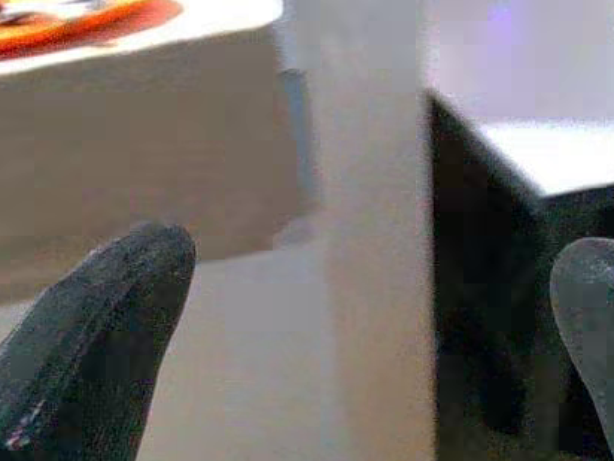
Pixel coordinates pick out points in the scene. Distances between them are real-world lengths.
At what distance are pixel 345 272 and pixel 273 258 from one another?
6.1cm

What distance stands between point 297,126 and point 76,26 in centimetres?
16.5

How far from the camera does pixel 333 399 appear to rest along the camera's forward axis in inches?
22.88

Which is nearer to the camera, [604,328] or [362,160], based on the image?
[604,328]

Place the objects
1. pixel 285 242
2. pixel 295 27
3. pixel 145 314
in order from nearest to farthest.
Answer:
pixel 145 314 → pixel 295 27 → pixel 285 242

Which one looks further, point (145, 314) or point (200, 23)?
point (200, 23)

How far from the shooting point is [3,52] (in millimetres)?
399

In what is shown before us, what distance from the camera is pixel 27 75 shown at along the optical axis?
0.371 m

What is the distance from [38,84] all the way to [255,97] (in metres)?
0.133

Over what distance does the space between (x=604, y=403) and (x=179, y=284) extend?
0.066 metres

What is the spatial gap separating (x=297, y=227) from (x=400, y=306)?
0.427 ft

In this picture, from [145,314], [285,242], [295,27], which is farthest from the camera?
[285,242]

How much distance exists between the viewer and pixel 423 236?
0.485 metres

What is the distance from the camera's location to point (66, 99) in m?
0.379

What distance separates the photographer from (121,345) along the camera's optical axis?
0.246 feet

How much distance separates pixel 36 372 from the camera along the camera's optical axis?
64 millimetres

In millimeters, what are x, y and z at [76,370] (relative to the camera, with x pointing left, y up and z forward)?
(24, -15, 66)

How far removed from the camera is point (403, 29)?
380 millimetres

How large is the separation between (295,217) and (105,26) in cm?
19.0

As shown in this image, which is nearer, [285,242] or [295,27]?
[295,27]

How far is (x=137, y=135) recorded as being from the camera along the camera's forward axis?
0.395 meters

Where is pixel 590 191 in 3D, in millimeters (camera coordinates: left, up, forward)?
(-157, 21, 330)

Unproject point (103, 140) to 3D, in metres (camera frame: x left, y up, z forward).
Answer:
(0.131, 0.058, 0.395)
